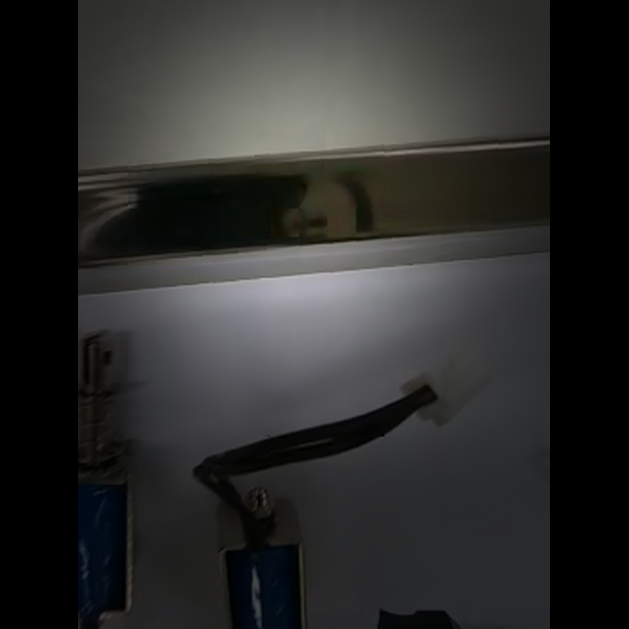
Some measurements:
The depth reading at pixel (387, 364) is 13.5 cm.
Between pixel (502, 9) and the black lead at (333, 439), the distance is 8.2 cm.
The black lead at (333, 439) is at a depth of 13.7 cm.
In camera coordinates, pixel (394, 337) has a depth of 13.4 cm.
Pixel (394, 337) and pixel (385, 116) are 4.0 cm apart.
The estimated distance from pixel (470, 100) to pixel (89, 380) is 8.3 cm.
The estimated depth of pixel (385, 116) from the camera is 12.3 cm.
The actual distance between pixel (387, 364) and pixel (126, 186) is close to 6.5 cm.
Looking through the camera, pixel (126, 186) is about 8.8 cm away.
